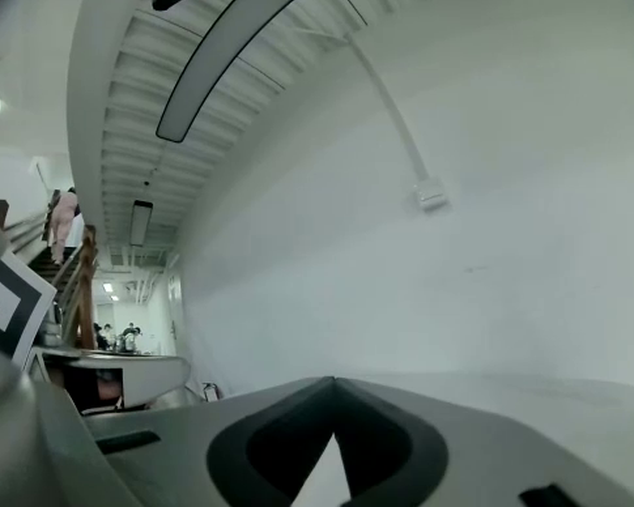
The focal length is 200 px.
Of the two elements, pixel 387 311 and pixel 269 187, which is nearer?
pixel 387 311

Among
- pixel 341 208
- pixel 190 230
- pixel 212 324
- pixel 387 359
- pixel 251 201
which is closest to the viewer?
pixel 387 359

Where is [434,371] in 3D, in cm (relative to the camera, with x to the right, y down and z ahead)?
(37.9, 37.9, 50.2)

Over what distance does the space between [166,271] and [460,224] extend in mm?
3739

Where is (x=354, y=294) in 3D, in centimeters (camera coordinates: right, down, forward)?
(14.5, 15.8, 73.3)

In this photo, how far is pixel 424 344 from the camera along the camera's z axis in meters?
0.547

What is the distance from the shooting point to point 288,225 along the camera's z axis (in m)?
1.013

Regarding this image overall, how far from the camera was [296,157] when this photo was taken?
1038 mm

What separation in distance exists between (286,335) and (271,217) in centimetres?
64.8

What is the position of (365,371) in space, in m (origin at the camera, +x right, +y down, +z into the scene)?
(0.181, 0.451, 0.656)

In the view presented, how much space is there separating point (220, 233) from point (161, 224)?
67.81 inches

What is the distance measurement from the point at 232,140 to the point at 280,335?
166.4 centimetres

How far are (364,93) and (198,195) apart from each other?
2.058 m

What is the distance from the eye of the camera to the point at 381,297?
0.666 metres

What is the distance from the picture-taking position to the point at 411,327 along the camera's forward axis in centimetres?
58.4

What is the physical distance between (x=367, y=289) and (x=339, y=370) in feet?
1.205

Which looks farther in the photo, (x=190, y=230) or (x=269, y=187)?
(x=190, y=230)

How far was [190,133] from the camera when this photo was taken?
139.5 cm

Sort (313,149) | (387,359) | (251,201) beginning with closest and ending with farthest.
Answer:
1. (387,359)
2. (313,149)
3. (251,201)

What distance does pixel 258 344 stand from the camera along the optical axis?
108.3 cm

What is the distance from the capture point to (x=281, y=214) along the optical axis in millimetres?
1058

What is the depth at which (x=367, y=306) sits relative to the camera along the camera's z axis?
0.693 metres

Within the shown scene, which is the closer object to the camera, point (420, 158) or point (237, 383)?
point (420, 158)
